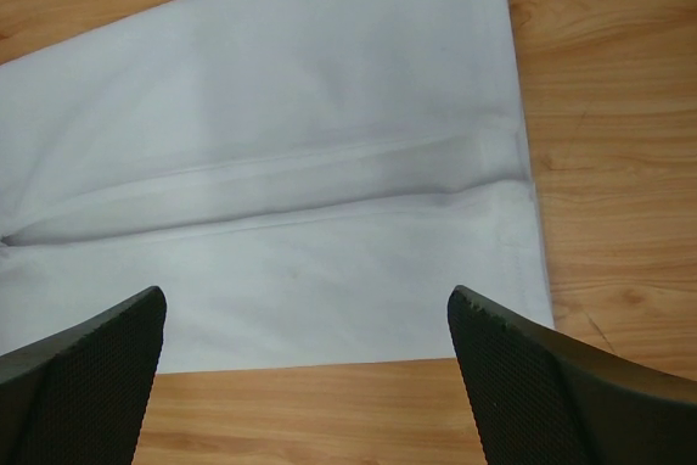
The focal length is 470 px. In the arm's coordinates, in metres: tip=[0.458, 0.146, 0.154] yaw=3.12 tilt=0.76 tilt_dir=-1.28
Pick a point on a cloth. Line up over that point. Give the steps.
Cloth: at (241, 138)
Where the gripper would land: (373, 236)
Offset right in the picture ≈ -0.080 m
Offset up in the picture ≈ 0.056 m
Picture right, in the arm's axes = (cos(yaw), sin(yaw)) = (cos(3.12), sin(3.12)) = (-1.000, 0.022)
Picture up, in the arm's axes = (-sin(yaw), cos(yaw)) = (-0.022, -1.000)
Move = offset right * picture right + offset up * picture up = -0.080 * (-1.000, 0.022) + 0.056 * (-0.022, -1.000) = (0.079, -0.058) m
Target = tip + move = (0.458, 0.146) + (0.079, -0.058) = (0.537, 0.088) m
Distance to move = sqrt(0.079^2 + (-0.058)^2) = 0.098 m
Lined up already (within 0.02 m)? 0.098 >= 0.02, so no
